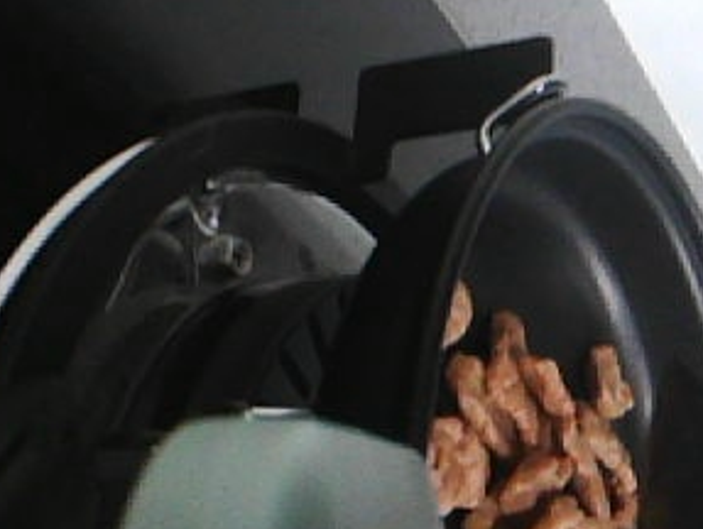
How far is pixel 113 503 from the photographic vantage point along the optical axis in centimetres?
14.9

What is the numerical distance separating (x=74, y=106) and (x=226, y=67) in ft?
0.165

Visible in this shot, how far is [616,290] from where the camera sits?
0.274 meters

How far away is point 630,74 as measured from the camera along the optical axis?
509 millimetres

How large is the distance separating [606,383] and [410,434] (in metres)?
0.119

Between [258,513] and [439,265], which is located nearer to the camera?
[258,513]

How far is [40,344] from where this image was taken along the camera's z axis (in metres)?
0.200

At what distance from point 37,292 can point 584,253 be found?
12.1cm

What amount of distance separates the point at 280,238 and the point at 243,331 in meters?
0.044

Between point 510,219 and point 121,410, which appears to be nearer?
point 121,410

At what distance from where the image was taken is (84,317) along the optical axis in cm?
21.0

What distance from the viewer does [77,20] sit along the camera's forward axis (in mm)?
235

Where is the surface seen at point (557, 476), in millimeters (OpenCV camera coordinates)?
(38, 39, 220)

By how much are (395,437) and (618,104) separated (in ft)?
1.192

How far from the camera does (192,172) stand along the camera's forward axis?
0.238 metres

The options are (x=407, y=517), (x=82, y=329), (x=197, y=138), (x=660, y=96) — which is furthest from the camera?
(x=660, y=96)

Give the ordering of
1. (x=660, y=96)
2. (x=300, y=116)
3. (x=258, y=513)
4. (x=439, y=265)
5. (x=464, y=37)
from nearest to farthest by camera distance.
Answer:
(x=258, y=513) → (x=439, y=265) → (x=300, y=116) → (x=464, y=37) → (x=660, y=96)

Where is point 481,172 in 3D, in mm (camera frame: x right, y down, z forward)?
(20, -14, 186)

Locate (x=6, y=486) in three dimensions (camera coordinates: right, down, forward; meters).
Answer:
(-0.026, 0.017, 0.094)

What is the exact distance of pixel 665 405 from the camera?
0.392 ft

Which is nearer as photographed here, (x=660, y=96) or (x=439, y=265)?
(x=439, y=265)

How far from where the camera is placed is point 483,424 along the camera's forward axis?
21.2 centimetres

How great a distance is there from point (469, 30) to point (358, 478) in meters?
0.311
